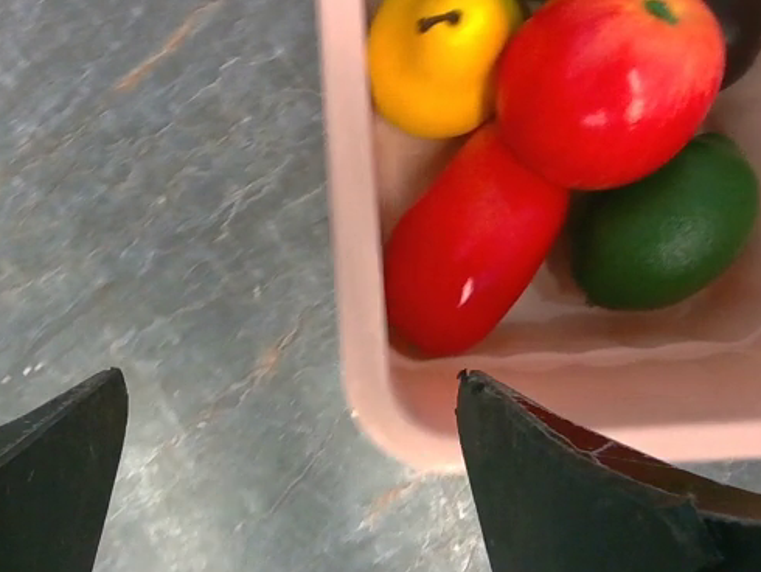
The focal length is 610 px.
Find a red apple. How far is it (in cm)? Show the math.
Location: (609, 83)
Endpoints: (540, 10), (679, 149)
Apparent size = √((679 - 540)² + (149 - 10)²) = 197 px
True size ≈ 7.4 cm
Depth = focal length · true size / apparent size = 610 · 7.4 / 197 = 22.9 cm
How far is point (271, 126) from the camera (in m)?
0.322
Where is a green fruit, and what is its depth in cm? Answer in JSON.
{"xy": [657, 238], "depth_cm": 25.3}
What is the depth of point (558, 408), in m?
0.216
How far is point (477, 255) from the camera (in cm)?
26.1
